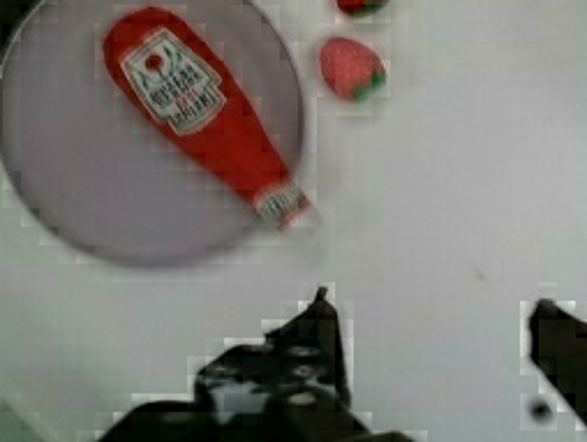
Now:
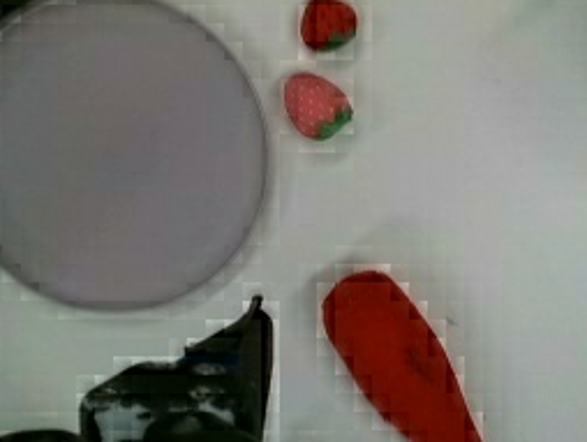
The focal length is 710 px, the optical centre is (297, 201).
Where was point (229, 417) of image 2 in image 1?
on the gripper
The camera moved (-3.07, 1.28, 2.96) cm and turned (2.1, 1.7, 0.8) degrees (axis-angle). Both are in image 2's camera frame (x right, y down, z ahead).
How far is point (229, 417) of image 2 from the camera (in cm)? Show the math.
Same point in image 1: it moves with the camera, so can't triangulate
Depth ≈ 10.7 cm
